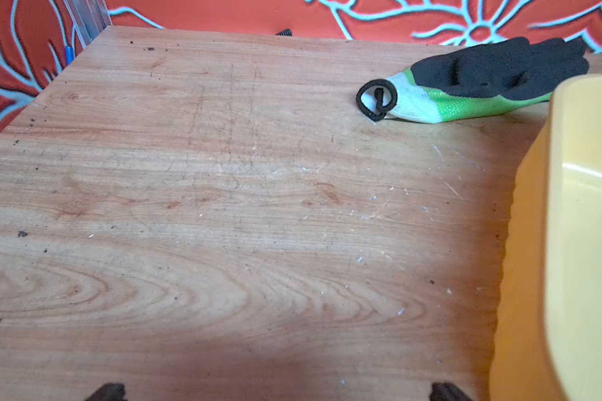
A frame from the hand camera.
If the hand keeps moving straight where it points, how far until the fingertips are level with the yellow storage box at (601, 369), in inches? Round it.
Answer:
2 in
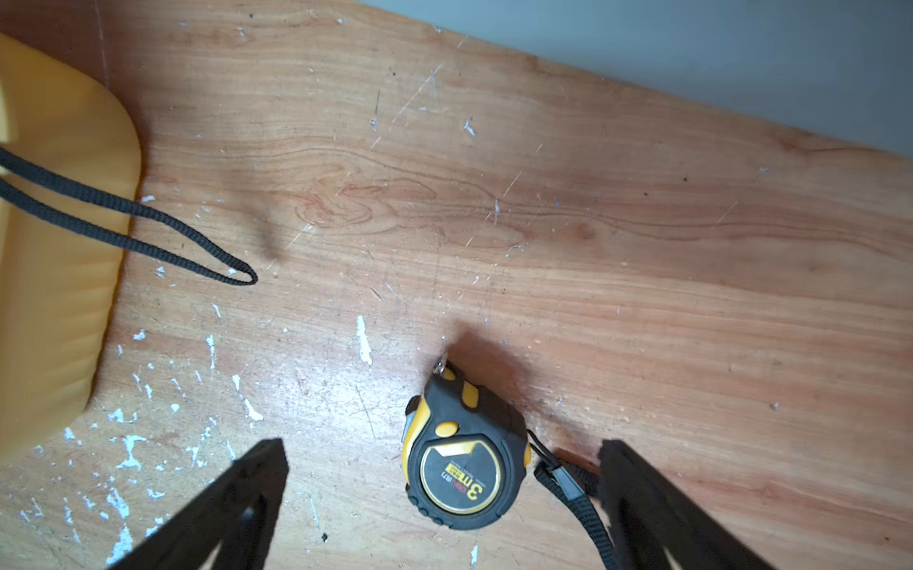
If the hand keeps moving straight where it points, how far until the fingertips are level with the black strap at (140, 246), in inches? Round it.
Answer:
3 in
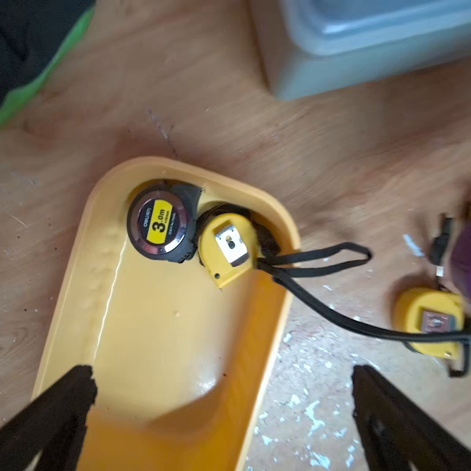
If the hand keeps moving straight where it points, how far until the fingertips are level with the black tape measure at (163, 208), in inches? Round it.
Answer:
6 in
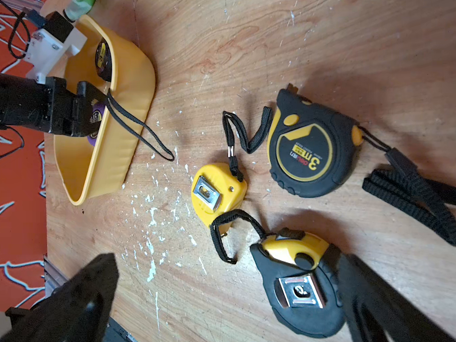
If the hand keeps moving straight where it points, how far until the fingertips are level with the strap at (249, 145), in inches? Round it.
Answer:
5 in
